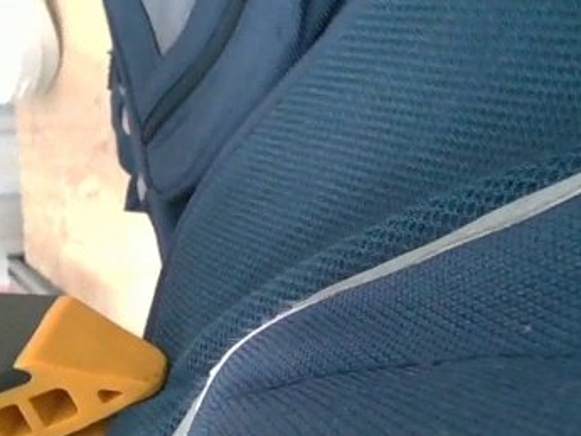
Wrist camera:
Is pixel [58, 34] more remote from the camera than pixel [54, 345]?
Yes
what depth is pixel [105, 364] at
Roughly 0.166 m
For this image, is pixel [49, 29] less than 1.3 m away from the camera?
Yes
Looking at this photo, what's the depth of pixel [22, 310]?
Roughly 0.189 m
Which is the more faraway one, pixel [32, 66] or pixel [12, 207]?
Pixel [12, 207]
